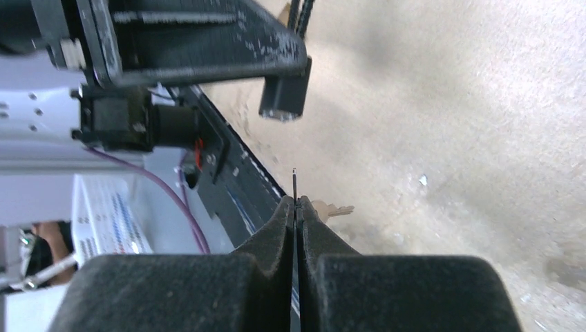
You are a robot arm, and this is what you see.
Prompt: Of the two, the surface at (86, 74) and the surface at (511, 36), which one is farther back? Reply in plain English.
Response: the surface at (511, 36)

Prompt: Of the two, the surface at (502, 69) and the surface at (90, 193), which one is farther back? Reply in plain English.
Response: the surface at (90, 193)

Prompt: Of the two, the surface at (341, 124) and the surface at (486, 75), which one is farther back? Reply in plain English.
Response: the surface at (341, 124)

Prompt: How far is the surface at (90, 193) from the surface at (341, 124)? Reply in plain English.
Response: About 67.4 cm.

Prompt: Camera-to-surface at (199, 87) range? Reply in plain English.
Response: 47.3 cm.

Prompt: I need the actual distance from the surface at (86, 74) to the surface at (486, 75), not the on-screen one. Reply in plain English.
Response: About 19.0 cm, straight-line.

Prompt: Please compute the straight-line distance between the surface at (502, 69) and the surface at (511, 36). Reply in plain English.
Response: About 1.6 cm.

